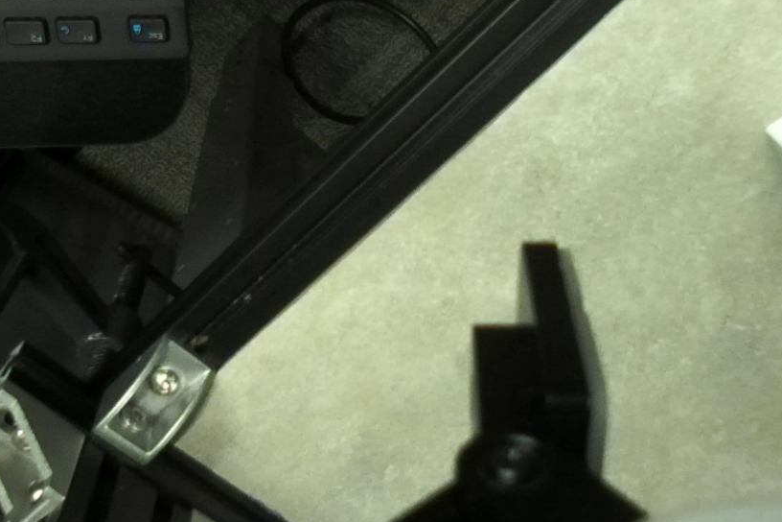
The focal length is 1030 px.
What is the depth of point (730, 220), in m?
0.299
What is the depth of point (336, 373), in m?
0.312
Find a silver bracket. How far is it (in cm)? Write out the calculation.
Position in the image: (162, 386)
Edges: (116, 451), (190, 353)
Span in pixels = √((190 − 116)² + (451 − 353)²) = 123 px
True span ≈ 3.7 cm
Distance = focal length × true span ÷ span in pixels = 1030 × 3.7 ÷ 123 = 31.0 cm
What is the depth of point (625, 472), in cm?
34.2
